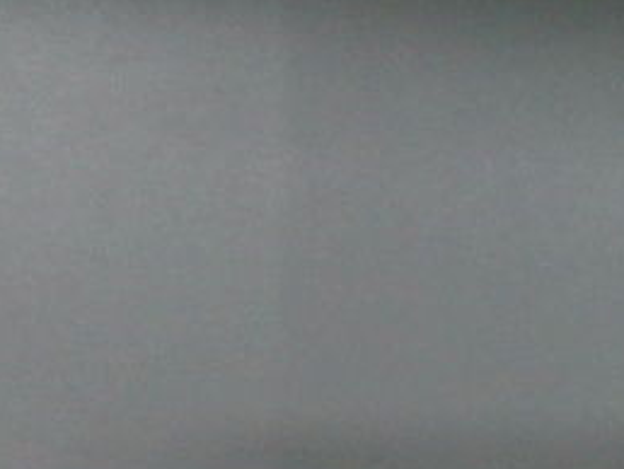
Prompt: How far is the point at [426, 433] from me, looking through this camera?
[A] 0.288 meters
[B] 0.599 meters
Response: B

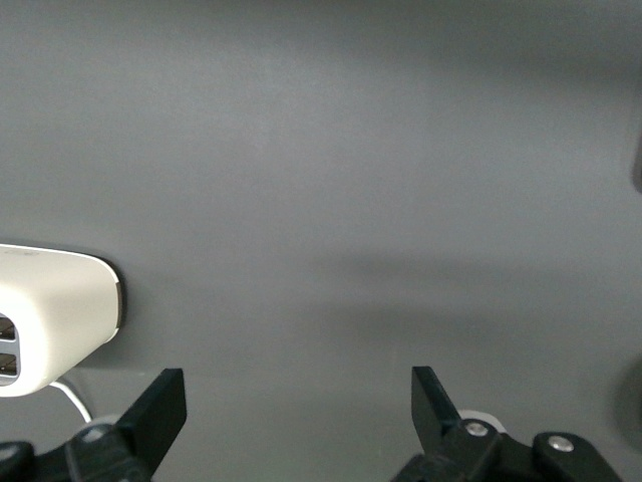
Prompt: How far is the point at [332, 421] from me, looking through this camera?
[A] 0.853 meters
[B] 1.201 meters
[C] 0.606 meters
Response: C

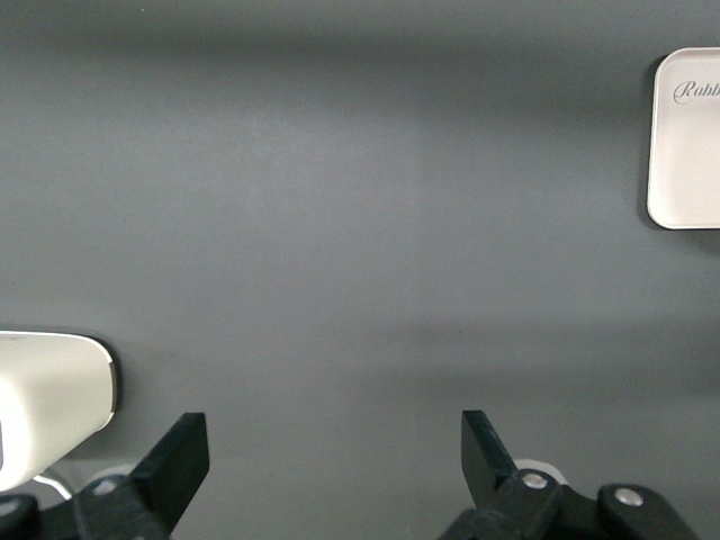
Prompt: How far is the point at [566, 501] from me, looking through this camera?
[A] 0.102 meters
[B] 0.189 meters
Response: A

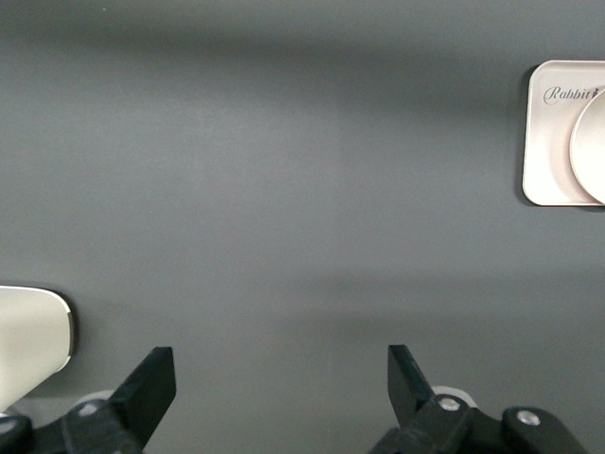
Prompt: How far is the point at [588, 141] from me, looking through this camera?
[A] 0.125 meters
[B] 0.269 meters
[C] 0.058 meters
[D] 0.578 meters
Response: D

